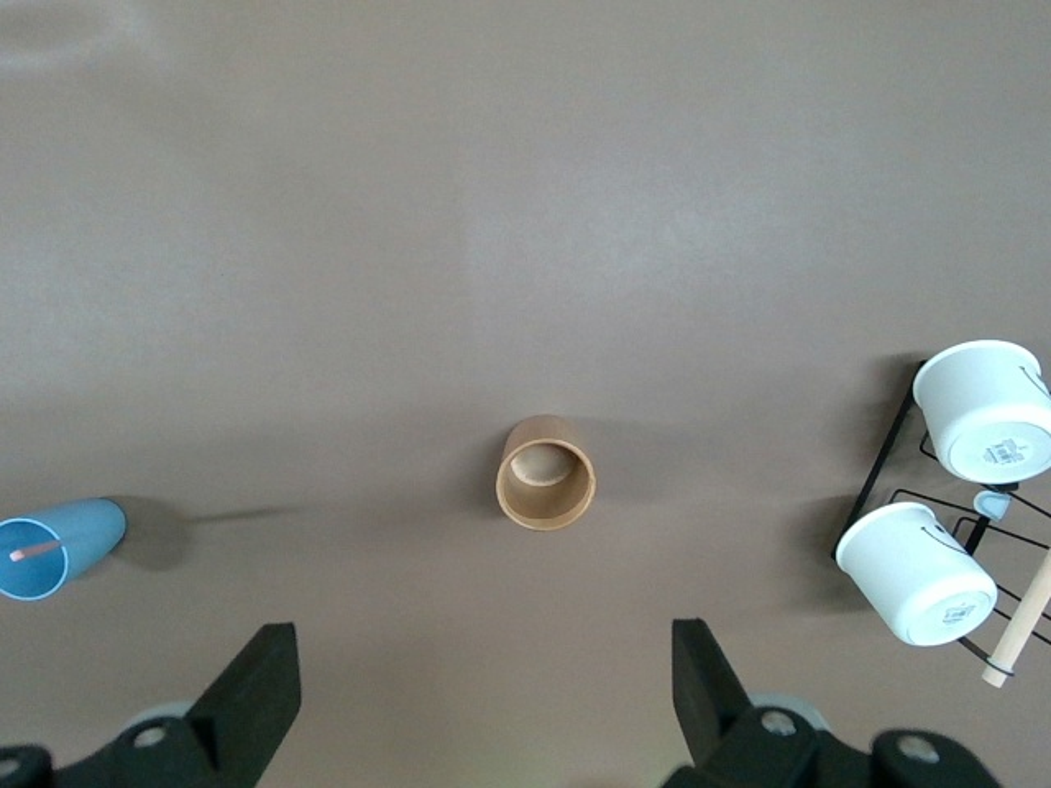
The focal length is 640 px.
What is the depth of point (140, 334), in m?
0.64
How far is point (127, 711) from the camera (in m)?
0.70
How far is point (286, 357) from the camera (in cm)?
64.4
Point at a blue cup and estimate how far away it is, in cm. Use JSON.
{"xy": [89, 526], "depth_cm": 60.6}
